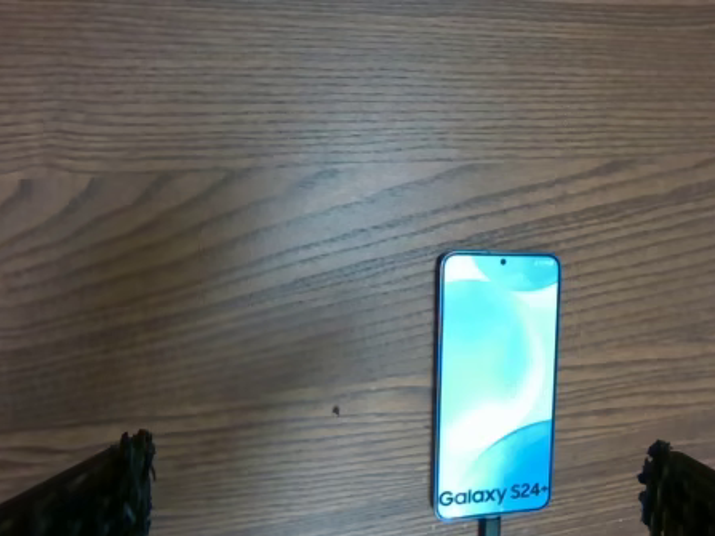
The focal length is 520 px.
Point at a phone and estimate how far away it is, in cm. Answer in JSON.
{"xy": [499, 288], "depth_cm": 30.2}
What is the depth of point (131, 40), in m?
0.25
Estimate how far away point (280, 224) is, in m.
0.28
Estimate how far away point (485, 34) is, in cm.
29.7
